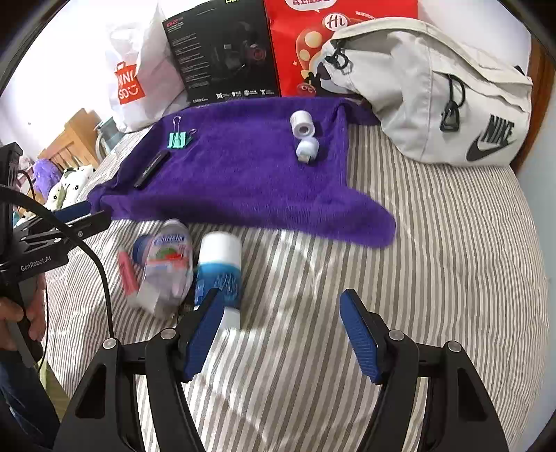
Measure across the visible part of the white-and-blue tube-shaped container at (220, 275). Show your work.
Physical size ~ 3.4 cm
Opposite edges: (196, 279), (241, 281)
Size in pixels = sqrt((241 - 196)**2 + (281 - 279)**2) = 45 px
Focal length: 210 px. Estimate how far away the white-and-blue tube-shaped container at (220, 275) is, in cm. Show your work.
Depth = focal length * physical size / size in pixels = 210 * 3.4 / 45 = 15.9 cm
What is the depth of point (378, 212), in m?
0.163
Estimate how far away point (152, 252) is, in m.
0.150
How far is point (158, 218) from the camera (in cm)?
21.9
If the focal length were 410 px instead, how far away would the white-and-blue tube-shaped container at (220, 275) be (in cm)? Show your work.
Depth = focal length * physical size / size in pixels = 410 * 3.4 / 45 = 31.0 cm
